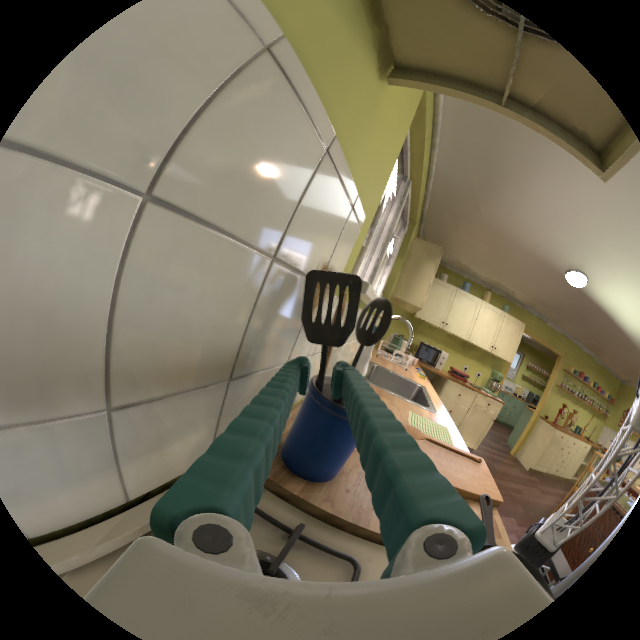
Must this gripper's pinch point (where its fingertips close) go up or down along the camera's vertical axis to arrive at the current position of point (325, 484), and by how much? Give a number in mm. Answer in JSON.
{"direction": "down", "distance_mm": 206}

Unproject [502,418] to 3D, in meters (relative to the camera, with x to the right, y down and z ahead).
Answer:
(5.207, 2.810, 4.323)

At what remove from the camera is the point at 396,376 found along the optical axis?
1420 millimetres

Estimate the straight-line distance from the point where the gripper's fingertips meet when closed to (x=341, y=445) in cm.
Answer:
11.5

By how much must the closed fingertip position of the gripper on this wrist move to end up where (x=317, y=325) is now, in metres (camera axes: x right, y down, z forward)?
(-0.005, -0.070, 0.002)

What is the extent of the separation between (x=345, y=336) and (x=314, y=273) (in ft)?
0.308

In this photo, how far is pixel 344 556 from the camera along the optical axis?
170 millimetres

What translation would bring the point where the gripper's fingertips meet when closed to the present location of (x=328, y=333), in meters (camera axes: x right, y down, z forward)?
(0.010, -0.059, 0.000)

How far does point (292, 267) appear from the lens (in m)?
0.275

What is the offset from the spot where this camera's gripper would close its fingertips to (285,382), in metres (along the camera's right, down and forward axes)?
(-0.032, -0.022, -0.105)

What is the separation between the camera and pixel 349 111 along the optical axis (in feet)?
0.690

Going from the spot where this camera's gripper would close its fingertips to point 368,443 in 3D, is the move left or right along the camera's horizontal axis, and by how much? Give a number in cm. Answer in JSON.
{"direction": "right", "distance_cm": 2.6}

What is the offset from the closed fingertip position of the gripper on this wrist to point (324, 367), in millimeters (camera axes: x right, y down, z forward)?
(5, -9, 19)

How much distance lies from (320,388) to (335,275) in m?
0.165

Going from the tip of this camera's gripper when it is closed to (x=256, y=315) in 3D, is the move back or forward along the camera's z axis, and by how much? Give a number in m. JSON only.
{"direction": "back", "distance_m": 0.047}

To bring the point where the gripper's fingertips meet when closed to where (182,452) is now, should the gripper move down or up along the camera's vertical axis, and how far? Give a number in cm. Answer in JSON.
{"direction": "down", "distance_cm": 8.4}

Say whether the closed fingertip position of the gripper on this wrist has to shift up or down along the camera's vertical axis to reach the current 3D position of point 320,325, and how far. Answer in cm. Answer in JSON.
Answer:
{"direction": "up", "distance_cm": 7.0}

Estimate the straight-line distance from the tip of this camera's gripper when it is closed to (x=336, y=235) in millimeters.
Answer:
227

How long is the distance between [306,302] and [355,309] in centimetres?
6.6

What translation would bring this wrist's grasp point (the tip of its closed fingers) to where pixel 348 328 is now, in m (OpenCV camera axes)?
(0.036, -0.066, -0.005)
